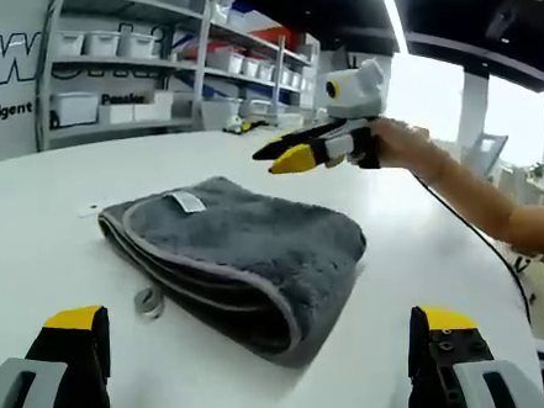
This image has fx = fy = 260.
What's the camera depth reading for point [123, 149] (cm)? A rough figure will do. Answer: approx. 71 centimeters
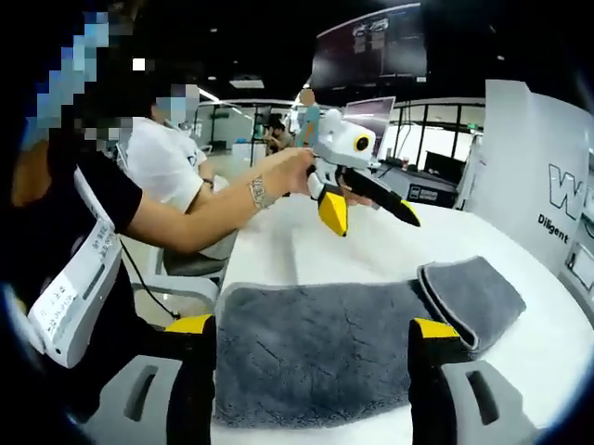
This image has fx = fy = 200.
What's the camera depth reading for point [219, 255] (cm)? A rough figure will do. Answer: approx. 65 centimeters
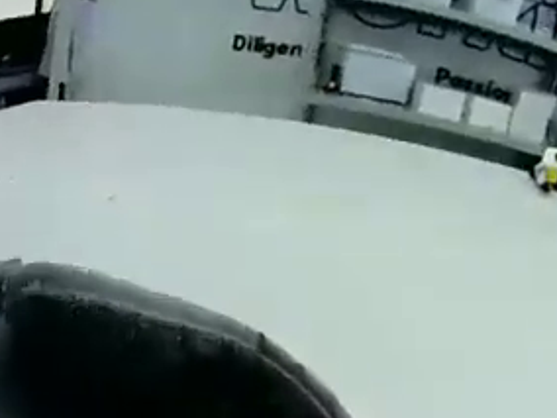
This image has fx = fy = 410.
What's the camera depth reading for point [95, 167] (cm)? A rough figure will do. Answer: approx. 53 centimeters
